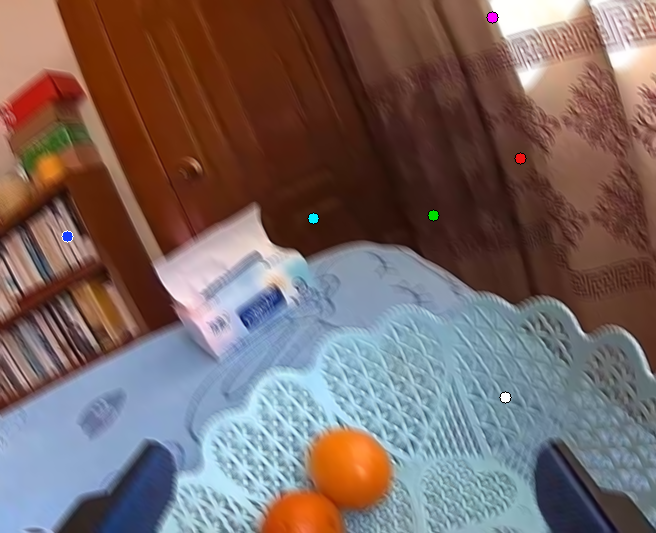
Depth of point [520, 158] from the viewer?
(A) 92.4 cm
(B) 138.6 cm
(A) 92.4 cm
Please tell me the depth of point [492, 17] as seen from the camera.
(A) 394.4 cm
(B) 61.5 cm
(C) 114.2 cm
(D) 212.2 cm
(B) 61.5 cm
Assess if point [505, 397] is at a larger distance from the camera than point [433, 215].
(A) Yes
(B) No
(B) No
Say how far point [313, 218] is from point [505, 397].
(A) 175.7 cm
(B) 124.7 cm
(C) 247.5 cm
(B) 124.7 cm
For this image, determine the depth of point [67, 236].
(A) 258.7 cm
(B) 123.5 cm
(B) 123.5 cm
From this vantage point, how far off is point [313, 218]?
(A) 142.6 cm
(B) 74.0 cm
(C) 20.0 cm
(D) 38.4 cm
(A) 142.6 cm
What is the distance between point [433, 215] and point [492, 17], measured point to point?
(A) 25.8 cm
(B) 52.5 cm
(B) 52.5 cm
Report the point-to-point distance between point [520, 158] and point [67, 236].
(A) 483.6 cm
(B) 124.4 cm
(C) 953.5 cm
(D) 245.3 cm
(B) 124.4 cm
